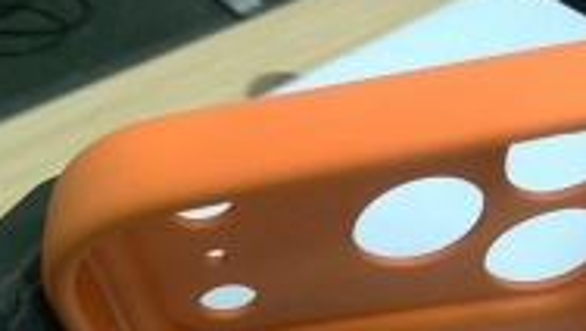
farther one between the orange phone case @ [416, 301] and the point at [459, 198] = point at [459, 198]
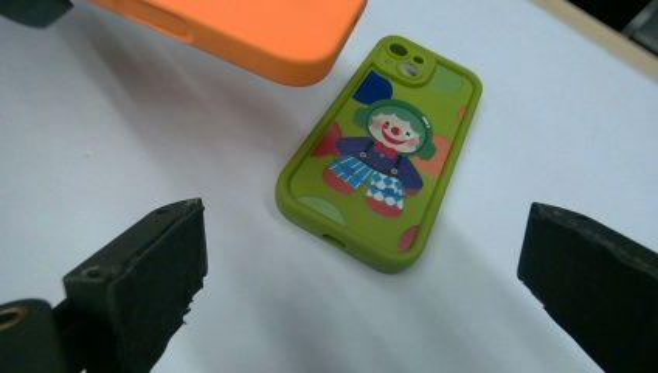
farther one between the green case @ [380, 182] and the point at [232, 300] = green case @ [380, 182]
